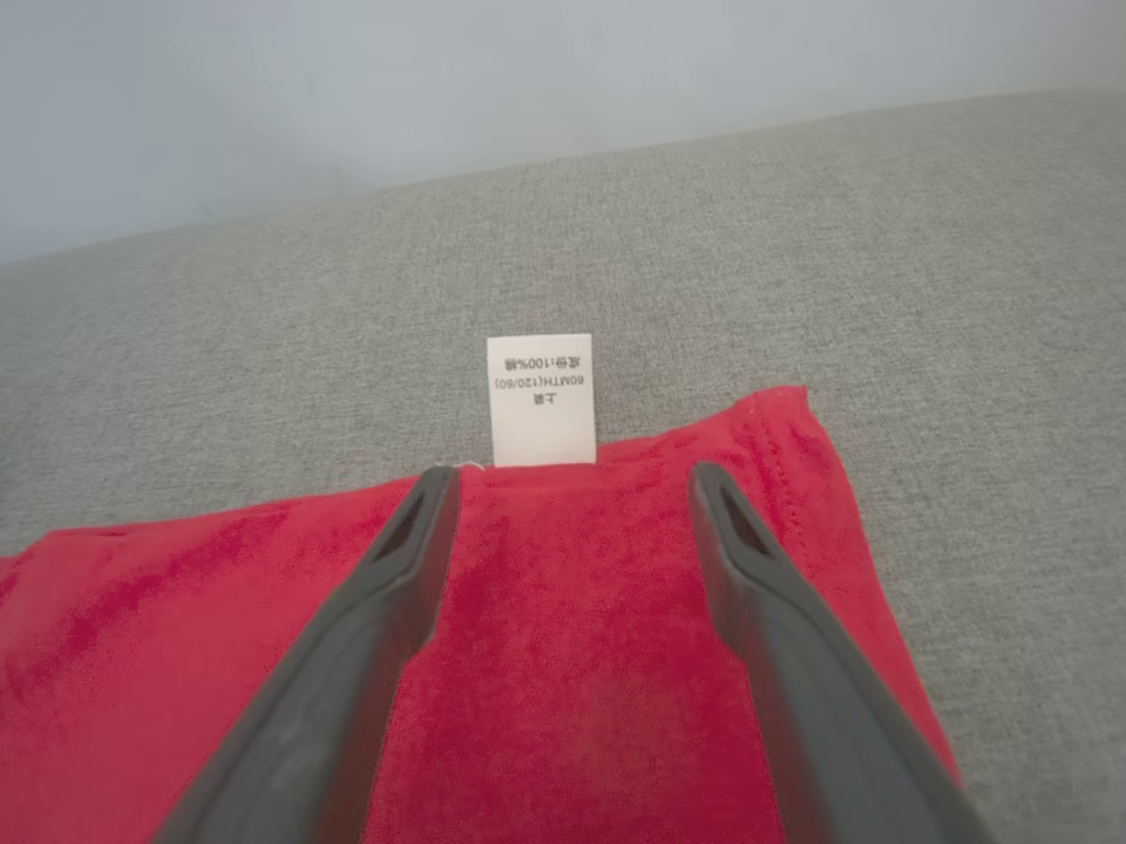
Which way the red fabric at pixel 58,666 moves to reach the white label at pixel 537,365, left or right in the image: right.
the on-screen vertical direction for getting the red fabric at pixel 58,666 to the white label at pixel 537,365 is up
